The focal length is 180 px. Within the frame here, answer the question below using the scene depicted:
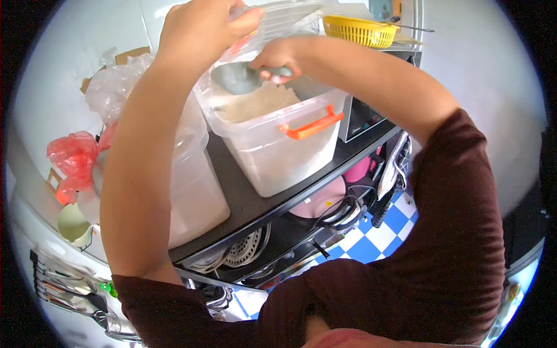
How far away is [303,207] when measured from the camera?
65.9 cm

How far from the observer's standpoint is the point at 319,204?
65.9 cm

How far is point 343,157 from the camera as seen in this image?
447 mm

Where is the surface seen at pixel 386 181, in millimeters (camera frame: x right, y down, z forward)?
(523, 47, 760)

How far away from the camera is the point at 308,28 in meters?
0.41

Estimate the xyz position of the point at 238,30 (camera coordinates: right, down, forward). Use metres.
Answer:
(-0.040, -0.139, 0.132)

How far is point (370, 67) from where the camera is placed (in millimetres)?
161

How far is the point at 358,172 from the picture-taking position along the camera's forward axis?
75.1 centimetres

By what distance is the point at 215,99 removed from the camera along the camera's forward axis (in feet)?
1.75

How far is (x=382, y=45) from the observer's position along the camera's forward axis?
0.27 meters

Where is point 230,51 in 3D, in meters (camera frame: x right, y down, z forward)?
(-0.120, -0.296, 0.356)

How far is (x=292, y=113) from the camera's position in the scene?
9.20 inches
